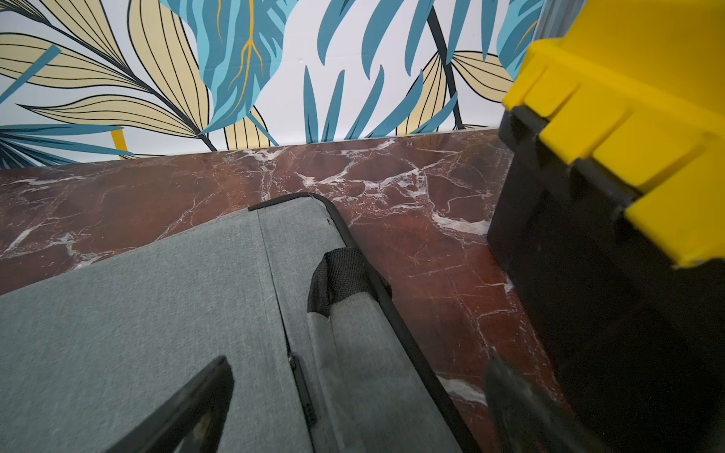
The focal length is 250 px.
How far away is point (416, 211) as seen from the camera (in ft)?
0.952

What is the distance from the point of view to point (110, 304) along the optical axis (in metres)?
0.190

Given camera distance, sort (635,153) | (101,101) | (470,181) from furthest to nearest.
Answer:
1. (101,101)
2. (470,181)
3. (635,153)

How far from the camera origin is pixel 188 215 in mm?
311

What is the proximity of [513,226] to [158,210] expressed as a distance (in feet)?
1.292

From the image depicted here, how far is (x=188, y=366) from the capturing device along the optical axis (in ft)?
0.506

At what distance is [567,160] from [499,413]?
0.103 meters

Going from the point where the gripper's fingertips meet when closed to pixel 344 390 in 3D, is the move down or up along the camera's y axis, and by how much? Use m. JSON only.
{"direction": "down", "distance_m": 0.034}

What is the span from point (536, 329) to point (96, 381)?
29.4 cm

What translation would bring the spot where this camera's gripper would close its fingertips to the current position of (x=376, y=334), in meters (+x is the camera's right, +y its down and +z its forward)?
(0.012, 0.015, 0.068)

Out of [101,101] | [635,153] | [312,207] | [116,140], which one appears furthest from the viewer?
[116,140]

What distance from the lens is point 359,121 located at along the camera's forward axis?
43.3 cm

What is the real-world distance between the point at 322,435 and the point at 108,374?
13.7cm

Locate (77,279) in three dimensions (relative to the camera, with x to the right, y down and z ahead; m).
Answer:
(-0.230, 0.043, 0.209)

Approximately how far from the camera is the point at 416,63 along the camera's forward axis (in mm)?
384

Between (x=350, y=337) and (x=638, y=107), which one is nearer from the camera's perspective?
(x=638, y=107)

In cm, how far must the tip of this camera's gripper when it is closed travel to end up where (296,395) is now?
6.9

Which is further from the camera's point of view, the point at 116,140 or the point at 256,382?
the point at 116,140

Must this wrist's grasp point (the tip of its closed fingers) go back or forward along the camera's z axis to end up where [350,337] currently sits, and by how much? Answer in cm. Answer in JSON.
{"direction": "forward", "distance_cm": 6.7}

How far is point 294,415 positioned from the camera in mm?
134

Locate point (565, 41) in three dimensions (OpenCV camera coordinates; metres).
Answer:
(0.115, -0.093, 0.139)

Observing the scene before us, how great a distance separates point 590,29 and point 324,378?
8.36 inches

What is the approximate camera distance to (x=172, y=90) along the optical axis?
39.1cm

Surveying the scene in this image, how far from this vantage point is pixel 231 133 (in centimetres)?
43.7

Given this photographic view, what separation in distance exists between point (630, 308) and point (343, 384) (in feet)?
0.456

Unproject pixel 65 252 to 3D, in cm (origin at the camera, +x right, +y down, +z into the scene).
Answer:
(-32.2, 3.0, 28.1)
